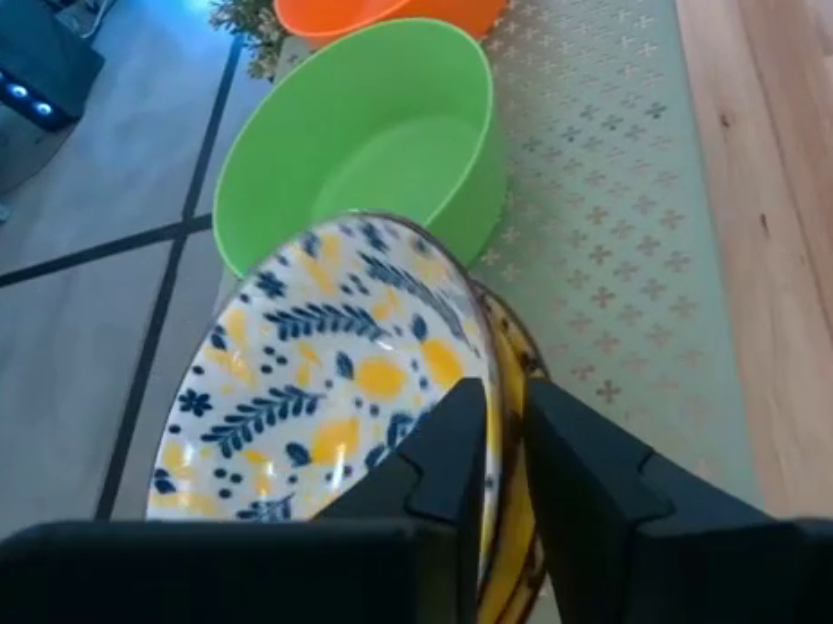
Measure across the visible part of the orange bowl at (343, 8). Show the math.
Actual size ≈ 10.4 cm
Edges: (277, 13), (498, 13)
Apparent size = 498 - 277 = 221 px
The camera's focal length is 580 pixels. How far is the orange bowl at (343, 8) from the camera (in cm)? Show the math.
Depth = focal length * actual size / apparent size = 580 * 10.4 / 221 = 27.3 cm
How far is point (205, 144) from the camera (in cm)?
197.8
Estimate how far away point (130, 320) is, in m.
1.779
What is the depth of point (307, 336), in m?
0.150
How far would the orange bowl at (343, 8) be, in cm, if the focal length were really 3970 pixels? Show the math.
Depth = focal length * actual size / apparent size = 3970 * 10.4 / 221 = 186.8 cm
